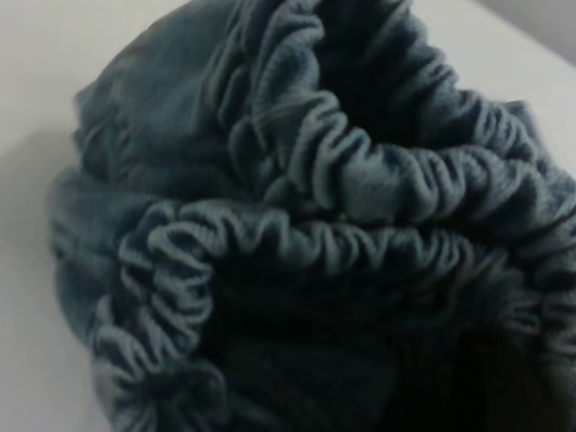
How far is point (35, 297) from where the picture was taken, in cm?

Somewhere near 24.8 centimetres.

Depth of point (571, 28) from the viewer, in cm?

58.4 centimetres.

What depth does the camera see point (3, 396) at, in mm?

Estimated at 233 millimetres.

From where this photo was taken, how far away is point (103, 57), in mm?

About 297 millimetres.

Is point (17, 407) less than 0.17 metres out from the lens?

nope

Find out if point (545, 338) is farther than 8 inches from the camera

nope

